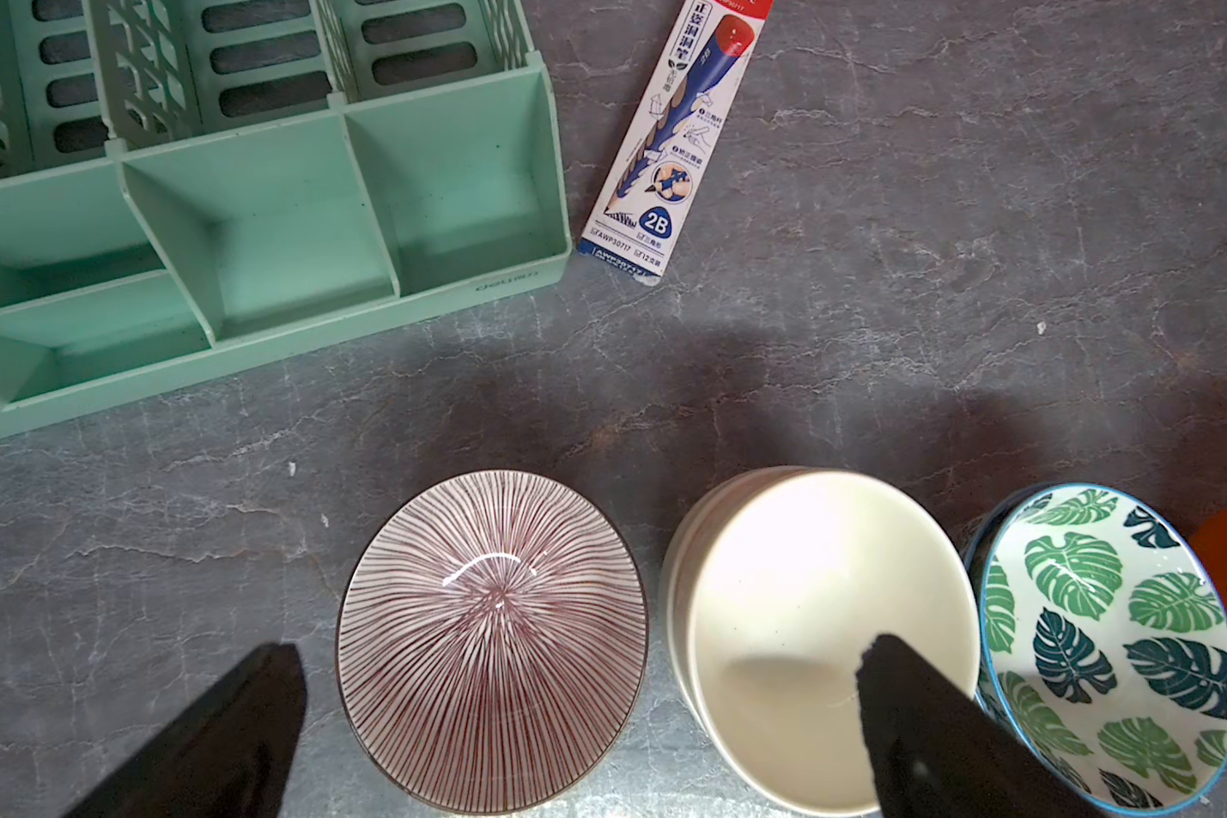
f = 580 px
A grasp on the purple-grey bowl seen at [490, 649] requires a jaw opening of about 11.4 centimeters.
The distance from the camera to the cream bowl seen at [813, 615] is 26.4 centimeters.
